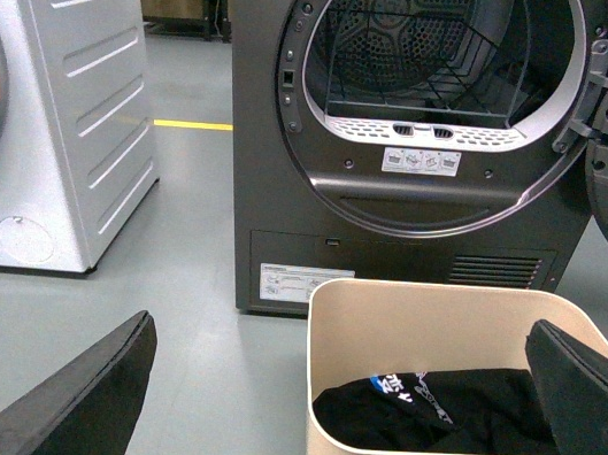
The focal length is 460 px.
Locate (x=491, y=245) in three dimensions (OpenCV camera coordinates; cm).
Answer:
(31.4, 3.0, 77.4)

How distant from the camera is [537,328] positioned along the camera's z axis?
9.8 centimetres

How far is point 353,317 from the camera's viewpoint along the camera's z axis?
63.7cm

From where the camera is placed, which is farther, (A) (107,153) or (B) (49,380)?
(A) (107,153)

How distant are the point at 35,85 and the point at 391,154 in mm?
586

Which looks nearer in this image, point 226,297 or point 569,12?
point 569,12

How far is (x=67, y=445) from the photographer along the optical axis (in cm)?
6.6

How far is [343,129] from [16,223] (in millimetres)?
656

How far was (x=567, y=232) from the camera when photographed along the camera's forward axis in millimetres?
761

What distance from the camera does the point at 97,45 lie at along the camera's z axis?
0.91 metres

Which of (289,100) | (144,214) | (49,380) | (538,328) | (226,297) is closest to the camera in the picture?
(49,380)

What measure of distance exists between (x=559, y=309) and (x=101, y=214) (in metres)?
0.89

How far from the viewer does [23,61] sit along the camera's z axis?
2.374ft

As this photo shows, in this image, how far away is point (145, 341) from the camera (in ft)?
0.30

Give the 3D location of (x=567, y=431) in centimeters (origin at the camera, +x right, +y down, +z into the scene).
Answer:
(5.1, 3.9, 8.7)

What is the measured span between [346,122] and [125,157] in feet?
2.04

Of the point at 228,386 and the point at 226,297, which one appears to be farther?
the point at 226,297

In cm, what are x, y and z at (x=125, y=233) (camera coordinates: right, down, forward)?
(-45.0, 1.6, 114.9)

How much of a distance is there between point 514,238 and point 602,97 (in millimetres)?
241

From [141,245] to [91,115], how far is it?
335 mm

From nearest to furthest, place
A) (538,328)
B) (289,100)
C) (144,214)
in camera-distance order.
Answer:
(538,328) < (289,100) < (144,214)

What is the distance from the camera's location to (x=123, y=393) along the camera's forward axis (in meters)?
0.08

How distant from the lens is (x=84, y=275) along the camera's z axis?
0.99 meters
